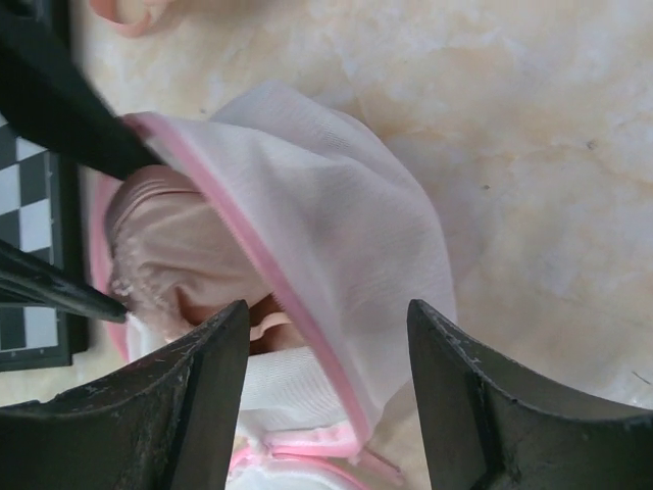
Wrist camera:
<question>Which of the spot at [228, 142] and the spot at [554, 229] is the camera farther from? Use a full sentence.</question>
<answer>Comparing how far the spot at [228, 142] and the spot at [554, 229] are from the camera, the farther is the spot at [554, 229].</answer>
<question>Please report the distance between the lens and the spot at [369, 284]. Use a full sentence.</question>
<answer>The camera sees the spot at [369, 284] at a depth of 6.4 inches.</answer>
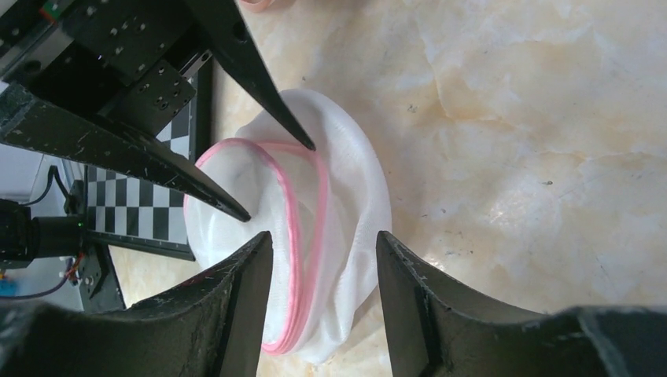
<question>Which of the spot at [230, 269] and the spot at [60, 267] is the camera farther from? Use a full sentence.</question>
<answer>Comparing how far the spot at [230, 269] and the spot at [60, 267] are from the camera, the farther is the spot at [60, 267].</answer>
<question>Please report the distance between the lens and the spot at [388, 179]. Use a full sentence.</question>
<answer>The camera sees the spot at [388, 179] at a depth of 8.7 inches.</answer>
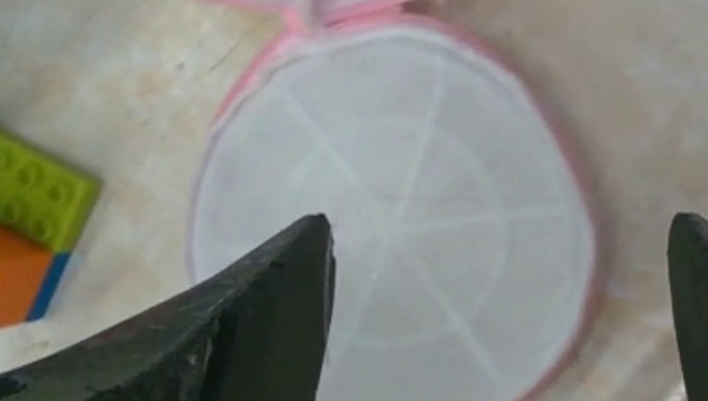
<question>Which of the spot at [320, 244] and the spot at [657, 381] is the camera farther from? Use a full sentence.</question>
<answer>Comparing how far the spot at [320, 244] and the spot at [657, 381] are from the camera, the farther is the spot at [657, 381].</answer>
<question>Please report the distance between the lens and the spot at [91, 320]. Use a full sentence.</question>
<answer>The camera sees the spot at [91, 320] at a depth of 14.8 inches.</answer>
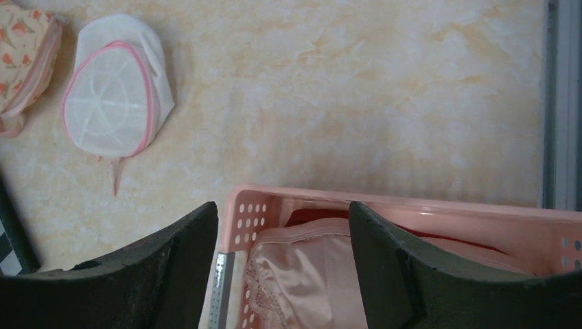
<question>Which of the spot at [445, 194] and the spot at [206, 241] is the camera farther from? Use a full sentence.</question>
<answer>Comparing how far the spot at [445, 194] and the spot at [206, 241] are from the camera, the farther is the spot at [445, 194].</answer>
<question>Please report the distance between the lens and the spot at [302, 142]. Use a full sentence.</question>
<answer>The camera sees the spot at [302, 142] at a depth of 13.7 inches.</answer>
